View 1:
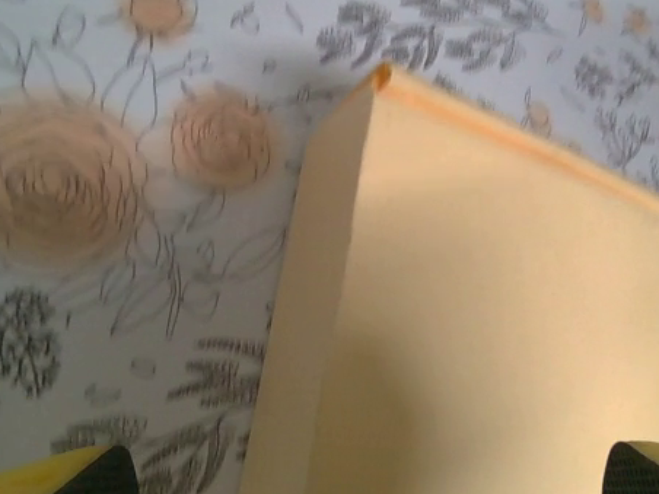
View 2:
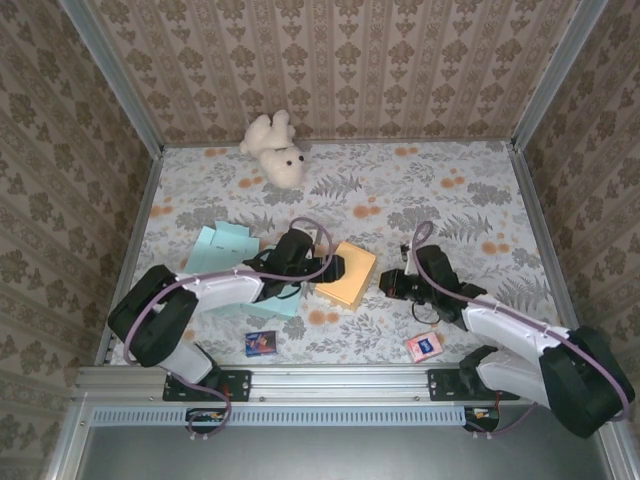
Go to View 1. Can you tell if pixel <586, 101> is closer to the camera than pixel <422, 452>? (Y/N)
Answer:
N
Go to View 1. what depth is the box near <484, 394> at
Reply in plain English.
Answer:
Close to 11.9 centimetres.
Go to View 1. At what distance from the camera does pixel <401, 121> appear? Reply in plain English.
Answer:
Roughly 12.6 centimetres.
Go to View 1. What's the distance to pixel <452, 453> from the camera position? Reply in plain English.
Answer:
Somewhere near 11.3 centimetres.
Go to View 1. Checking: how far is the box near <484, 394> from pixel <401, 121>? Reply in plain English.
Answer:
I get 6.2 centimetres.
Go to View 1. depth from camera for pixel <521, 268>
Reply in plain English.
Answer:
13.0 centimetres or so.
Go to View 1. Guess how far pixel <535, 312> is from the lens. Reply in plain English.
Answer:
I'd say 12.9 centimetres.
